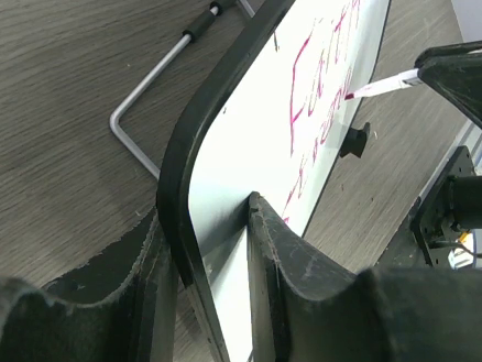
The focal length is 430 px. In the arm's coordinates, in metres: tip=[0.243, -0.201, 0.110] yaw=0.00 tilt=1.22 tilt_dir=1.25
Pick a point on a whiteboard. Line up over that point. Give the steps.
Whiteboard: pixel (262, 128)
Spot straight below the gripper: (90, 220)
Error right in the picture: about 0.000 m
Error up in the picture: about 0.022 m
Picture right, in the arm's axes = (cos(yaw), sin(yaw)) = (cos(0.00), sin(0.00)) = (1.000, 0.000)
Picture up, in the arm's axes = (-sin(yaw), cos(yaw)) = (0.000, 1.000)
Move = error right * picture right + error up * picture up = 0.000 * (1.000, 0.000) + 0.022 * (0.000, 1.000) = (0.000, 0.022) m
Goal = tip + move = (0.243, -0.201) + (0.000, 0.022) = (0.243, -0.179) m
Length of the move = sqrt(0.000^2 + 0.022^2) = 0.022 m
Lined up before moving (within 0.02 m)? 0.022 >= 0.02, so no
